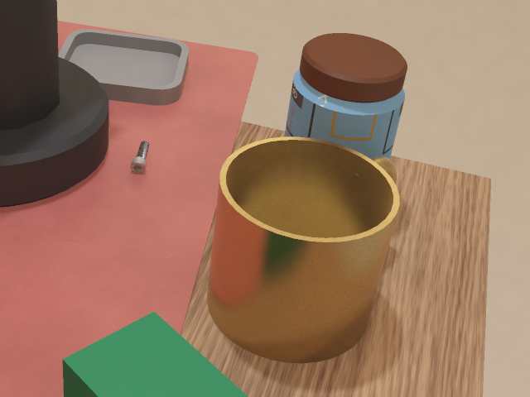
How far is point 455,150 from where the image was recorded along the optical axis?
7.754ft

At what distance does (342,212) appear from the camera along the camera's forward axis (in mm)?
452

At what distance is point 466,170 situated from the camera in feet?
7.485

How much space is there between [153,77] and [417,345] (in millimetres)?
298

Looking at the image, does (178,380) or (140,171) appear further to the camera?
(140,171)

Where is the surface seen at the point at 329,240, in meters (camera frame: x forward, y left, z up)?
(0.369, -0.028, -0.018)

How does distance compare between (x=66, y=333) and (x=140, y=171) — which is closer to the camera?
(x=66, y=333)

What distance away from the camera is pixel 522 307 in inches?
72.77

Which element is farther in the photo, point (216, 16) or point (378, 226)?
point (216, 16)

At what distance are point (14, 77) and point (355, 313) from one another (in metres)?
0.228

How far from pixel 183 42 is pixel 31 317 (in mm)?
328

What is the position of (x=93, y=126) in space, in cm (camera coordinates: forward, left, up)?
(50.0, 10.2, 4.3)

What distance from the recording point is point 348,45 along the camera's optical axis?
0.478 m

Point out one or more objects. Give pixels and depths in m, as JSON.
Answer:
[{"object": "mug", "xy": [294, 274], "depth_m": 0.379}, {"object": "tray", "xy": [130, 64], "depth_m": 0.633}]

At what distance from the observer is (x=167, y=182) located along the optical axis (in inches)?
20.50

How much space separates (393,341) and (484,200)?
0.156 metres

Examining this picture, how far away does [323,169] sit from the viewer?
0.444 meters

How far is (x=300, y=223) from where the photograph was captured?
18.37 inches
